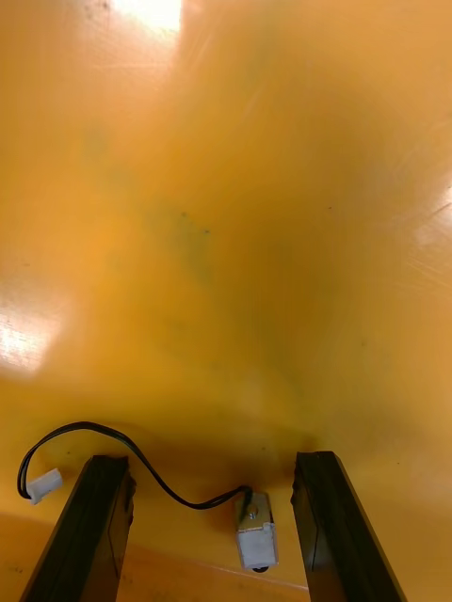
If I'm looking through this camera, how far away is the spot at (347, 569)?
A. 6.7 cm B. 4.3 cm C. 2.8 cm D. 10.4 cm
A

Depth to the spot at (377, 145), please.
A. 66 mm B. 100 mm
A

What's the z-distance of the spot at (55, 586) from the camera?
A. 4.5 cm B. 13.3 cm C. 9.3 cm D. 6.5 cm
D

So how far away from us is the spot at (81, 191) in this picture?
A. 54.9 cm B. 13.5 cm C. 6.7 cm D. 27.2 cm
C

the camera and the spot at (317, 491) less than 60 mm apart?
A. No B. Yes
A

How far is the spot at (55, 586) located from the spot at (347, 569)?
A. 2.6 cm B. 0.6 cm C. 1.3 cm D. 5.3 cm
D

